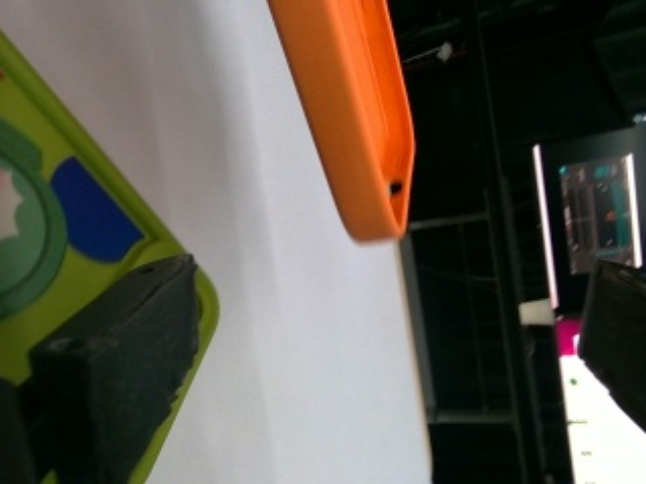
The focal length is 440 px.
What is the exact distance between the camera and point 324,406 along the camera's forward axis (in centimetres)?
25.1

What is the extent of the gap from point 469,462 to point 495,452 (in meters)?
0.12

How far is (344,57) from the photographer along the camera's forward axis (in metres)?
0.08

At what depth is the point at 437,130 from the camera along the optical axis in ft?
4.84

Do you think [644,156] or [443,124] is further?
[443,124]

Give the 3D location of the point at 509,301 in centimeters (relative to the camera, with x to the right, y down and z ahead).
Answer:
(45.9, 14.6, 105.3)

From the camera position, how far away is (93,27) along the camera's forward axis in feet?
0.46

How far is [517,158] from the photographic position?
1.35 metres

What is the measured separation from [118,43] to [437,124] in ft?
4.72

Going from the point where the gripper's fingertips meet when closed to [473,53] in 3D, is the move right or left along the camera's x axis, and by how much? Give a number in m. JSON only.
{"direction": "right", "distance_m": 0.375}

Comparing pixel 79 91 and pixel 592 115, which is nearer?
pixel 79 91

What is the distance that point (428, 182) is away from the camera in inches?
60.01

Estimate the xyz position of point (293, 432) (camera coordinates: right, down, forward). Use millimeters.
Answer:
(-14, 94, 218)

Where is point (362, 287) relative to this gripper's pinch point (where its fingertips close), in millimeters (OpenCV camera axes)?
(16, 28, 220)

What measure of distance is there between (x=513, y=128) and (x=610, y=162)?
11.35 inches

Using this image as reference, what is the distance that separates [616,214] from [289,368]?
4.519 ft

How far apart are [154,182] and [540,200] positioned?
1.39 meters

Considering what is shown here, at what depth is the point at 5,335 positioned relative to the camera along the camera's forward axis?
0.10 meters

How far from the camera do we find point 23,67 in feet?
0.35

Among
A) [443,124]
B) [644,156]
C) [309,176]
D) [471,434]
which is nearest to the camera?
[309,176]

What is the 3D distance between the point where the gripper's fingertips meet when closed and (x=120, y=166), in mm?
90

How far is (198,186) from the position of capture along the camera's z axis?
17.6 centimetres

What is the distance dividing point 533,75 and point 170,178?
141.8cm

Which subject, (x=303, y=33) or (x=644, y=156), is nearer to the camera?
(x=303, y=33)

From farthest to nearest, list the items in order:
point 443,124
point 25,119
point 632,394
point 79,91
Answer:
point 443,124 > point 79,91 > point 25,119 > point 632,394

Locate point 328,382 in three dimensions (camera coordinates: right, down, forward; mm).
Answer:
(3, 83, 260)

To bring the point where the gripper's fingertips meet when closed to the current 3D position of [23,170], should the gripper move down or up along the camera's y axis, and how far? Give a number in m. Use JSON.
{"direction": "up", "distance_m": 0.023}
